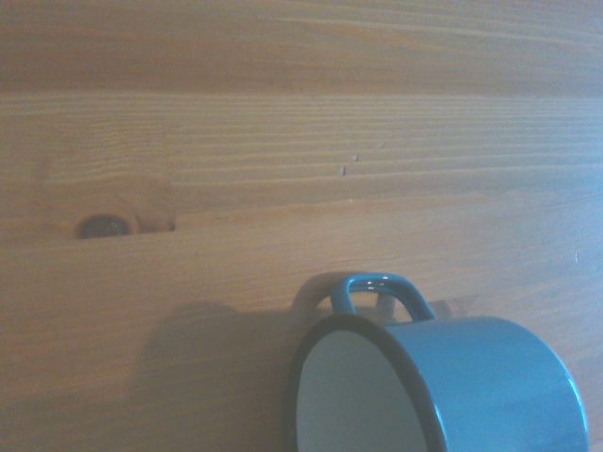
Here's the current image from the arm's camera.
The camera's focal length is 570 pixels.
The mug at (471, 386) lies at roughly 18.2cm from the camera.
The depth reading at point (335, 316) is 20.9cm.
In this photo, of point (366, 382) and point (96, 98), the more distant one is point (96, 98).
